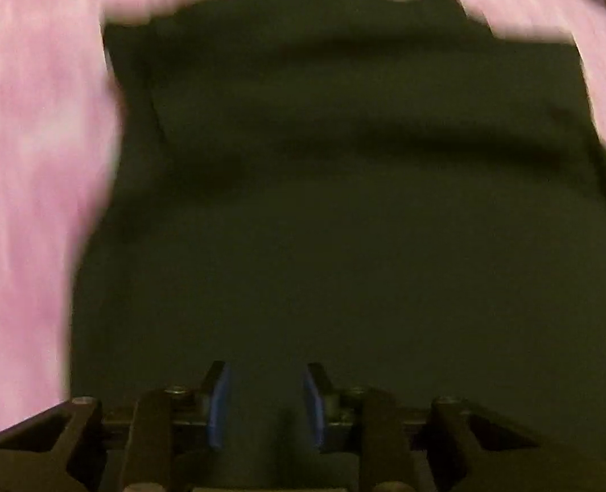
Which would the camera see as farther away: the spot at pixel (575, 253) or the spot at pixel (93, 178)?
the spot at pixel (575, 253)
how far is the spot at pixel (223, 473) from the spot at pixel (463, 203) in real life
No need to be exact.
roughly 23cm
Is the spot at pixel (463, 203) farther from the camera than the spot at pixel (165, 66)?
yes
